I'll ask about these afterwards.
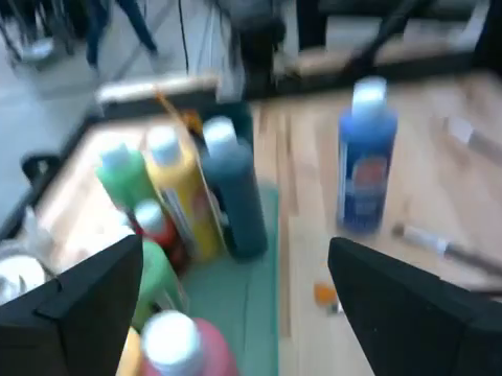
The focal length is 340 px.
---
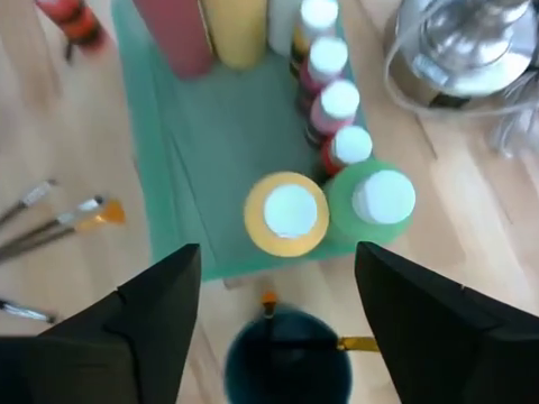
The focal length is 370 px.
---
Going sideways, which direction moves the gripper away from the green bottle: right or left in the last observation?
Left
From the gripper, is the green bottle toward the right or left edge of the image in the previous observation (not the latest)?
Left
